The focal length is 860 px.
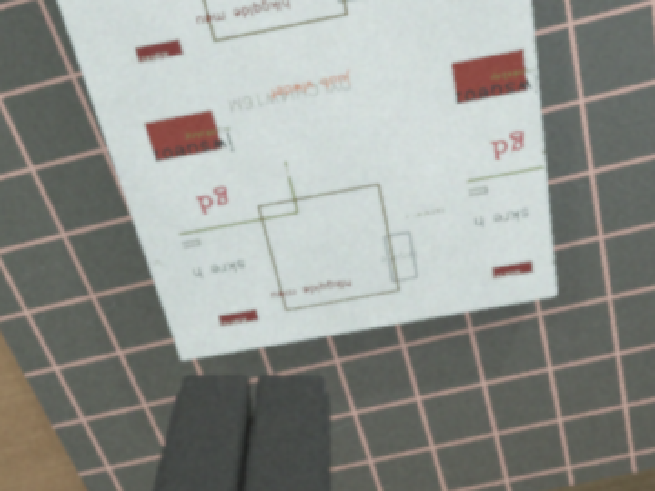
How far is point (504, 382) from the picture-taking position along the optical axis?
0.379 m

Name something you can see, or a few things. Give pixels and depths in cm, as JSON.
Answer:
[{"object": "book", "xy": [302, 59], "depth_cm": 29.0}]

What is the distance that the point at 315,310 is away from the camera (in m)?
0.337

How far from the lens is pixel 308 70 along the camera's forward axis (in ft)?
0.958

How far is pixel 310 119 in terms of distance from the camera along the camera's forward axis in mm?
300

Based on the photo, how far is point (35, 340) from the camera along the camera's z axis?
368mm

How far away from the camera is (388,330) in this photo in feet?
1.201

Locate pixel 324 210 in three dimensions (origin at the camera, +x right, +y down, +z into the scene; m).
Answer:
(-0.001, -0.013, 0.317)

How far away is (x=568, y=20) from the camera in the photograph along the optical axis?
1.001 feet

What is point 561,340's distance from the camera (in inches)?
14.53
